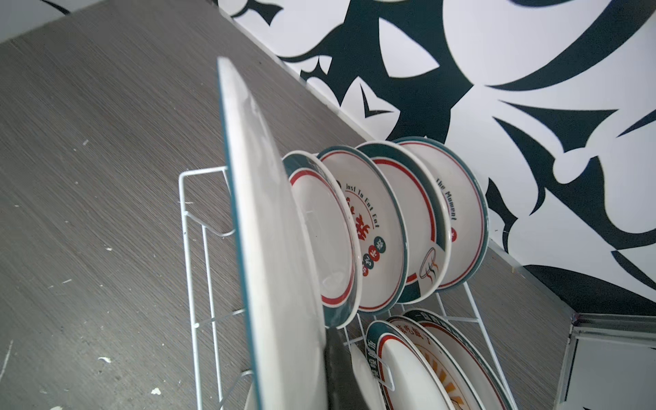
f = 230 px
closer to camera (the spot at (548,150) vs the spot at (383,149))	the spot at (383,149)
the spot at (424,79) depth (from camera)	14.7 inches
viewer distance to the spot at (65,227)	13.1 inches
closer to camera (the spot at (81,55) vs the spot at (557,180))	the spot at (557,180)
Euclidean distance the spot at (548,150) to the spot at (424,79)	7.9 inches
